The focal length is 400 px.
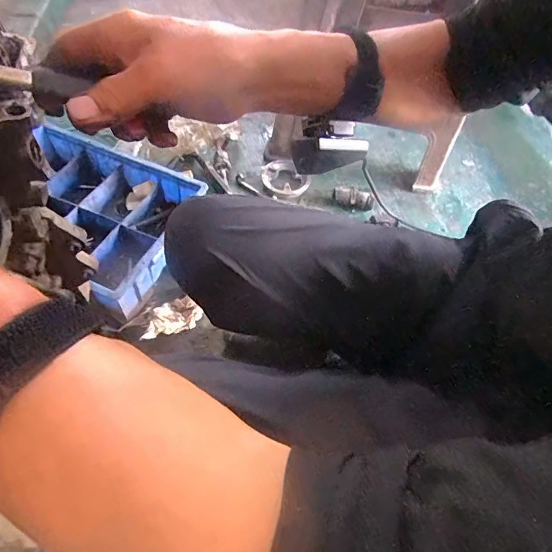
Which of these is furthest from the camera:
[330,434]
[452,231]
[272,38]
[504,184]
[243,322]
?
[504,184]

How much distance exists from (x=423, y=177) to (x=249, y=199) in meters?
0.740

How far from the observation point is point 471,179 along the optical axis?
3.512 feet

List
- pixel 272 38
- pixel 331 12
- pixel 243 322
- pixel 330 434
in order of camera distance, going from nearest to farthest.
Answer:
pixel 272 38, pixel 330 434, pixel 243 322, pixel 331 12

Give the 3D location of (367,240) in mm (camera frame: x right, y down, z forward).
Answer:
(92, -36, 408)

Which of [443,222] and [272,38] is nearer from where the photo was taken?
[272,38]

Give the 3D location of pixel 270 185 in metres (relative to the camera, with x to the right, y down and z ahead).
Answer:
(-0.014, -0.216, 0.960)

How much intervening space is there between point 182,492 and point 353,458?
0.621 ft

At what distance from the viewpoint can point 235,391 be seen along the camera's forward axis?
1.123 feet

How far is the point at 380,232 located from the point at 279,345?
15.8 cm

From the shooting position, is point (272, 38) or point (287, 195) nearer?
point (272, 38)

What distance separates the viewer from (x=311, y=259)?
1.298 ft

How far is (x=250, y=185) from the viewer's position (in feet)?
3.312

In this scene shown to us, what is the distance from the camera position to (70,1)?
4.881 feet

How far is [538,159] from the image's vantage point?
1.106 m

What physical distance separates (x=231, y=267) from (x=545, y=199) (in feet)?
3.346

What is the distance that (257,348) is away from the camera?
364 mm

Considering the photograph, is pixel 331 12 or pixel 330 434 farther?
pixel 331 12

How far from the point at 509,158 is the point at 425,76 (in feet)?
3.092

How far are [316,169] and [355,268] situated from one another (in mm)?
653

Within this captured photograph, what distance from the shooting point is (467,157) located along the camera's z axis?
1093mm

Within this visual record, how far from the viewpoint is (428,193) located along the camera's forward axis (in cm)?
101.3

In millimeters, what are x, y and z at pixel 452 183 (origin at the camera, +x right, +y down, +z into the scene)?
(457, -239, 1042)
